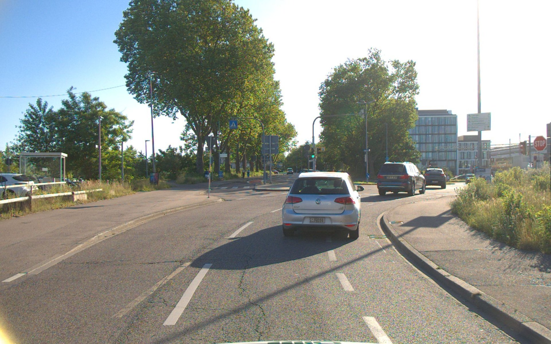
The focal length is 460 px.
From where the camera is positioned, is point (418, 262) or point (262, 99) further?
point (262, 99)

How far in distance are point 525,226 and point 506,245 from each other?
47 cm

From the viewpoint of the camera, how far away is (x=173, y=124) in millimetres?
72446

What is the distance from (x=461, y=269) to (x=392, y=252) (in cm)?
193

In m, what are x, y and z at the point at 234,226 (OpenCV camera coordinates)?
(-1.24, 1.48, 12.58)

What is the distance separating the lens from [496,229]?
9.58 meters

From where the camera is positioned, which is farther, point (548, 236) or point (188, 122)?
point (188, 122)

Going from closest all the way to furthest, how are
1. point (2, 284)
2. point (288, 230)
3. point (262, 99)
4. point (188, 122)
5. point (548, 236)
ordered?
point (2, 284), point (548, 236), point (288, 230), point (188, 122), point (262, 99)

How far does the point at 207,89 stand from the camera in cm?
5328

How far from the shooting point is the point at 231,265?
24.5 ft

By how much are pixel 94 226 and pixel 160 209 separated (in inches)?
212

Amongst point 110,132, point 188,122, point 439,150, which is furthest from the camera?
point 439,150

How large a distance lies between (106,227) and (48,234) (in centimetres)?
150

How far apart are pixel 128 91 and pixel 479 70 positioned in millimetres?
49908

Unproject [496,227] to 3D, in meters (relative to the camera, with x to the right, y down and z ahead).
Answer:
(4.50, 1.15, 9.63)

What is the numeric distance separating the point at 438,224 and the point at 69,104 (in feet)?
90.4

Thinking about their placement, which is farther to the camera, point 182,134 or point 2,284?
point 182,134

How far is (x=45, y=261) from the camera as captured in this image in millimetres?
8150

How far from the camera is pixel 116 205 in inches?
778

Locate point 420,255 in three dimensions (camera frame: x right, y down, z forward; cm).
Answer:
(244, 143, 802)

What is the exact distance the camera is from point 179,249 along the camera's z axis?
900 cm

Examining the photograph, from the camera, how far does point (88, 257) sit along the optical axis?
27.6 ft

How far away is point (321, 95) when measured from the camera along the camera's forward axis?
253ft
